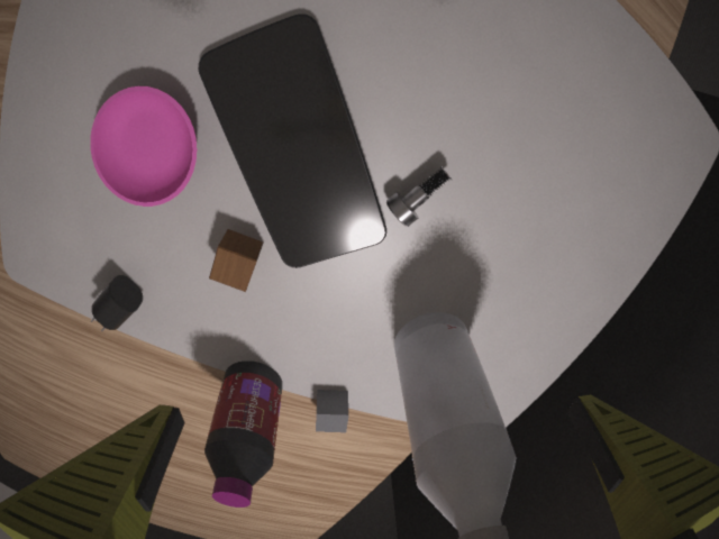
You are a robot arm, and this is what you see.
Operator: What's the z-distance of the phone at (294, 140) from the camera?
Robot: The camera depth at the phone at (294, 140) is 21.7 cm.
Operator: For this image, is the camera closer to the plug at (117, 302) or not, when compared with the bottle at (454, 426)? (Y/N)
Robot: N
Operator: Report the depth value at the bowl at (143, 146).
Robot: Relative to the camera, the bowl at (143, 146) sits at a depth of 21.2 cm.
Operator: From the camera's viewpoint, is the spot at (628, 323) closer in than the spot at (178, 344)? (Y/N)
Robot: N
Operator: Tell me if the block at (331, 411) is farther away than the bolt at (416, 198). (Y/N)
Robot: Y
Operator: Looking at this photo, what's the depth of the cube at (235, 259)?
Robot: Along the camera's viewing axis, the cube at (235, 259) is 23.5 cm out.
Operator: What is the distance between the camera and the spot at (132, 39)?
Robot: From where the picture was taken, the spot at (132, 39) is about 17.6 cm away.
